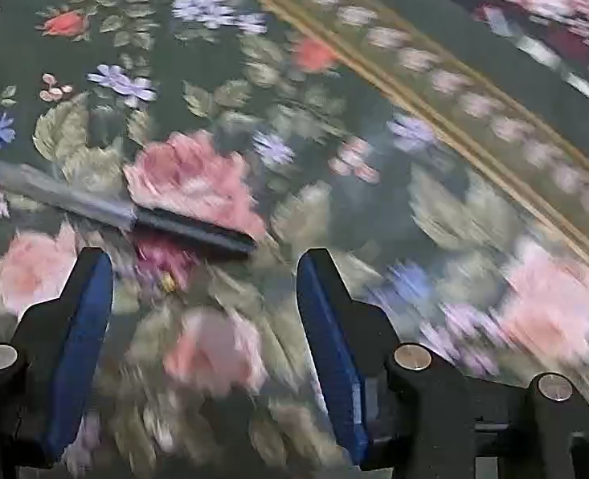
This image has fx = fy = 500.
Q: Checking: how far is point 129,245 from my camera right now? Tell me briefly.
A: The camera is 7.3 in from point 129,245.
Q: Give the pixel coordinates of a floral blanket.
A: 294,108
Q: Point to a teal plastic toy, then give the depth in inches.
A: This image doesn't seem to have a teal plastic toy in it.
